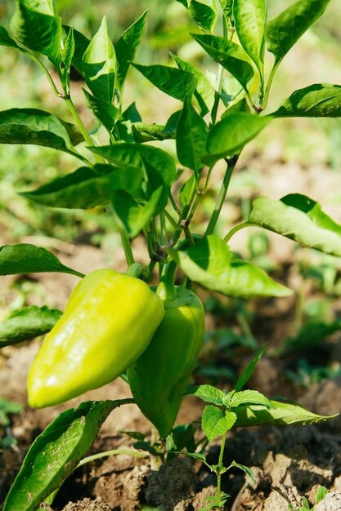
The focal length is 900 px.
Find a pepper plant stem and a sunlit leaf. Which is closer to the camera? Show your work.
Pepper plant stem: pixel (222, 194), depth ≈ 69.5 cm
Sunlit leaf: pixel (87, 187), depth ≈ 59.5 cm
Depths: 59.5 < 69.5
Closer to the camera: sunlit leaf
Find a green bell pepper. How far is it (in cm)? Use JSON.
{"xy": [168, 360], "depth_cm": 68.2}
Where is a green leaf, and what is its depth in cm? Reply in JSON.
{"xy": [225, 271], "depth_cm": 60.7}
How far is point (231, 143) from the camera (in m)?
0.603
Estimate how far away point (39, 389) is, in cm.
62.6
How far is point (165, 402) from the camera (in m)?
0.709
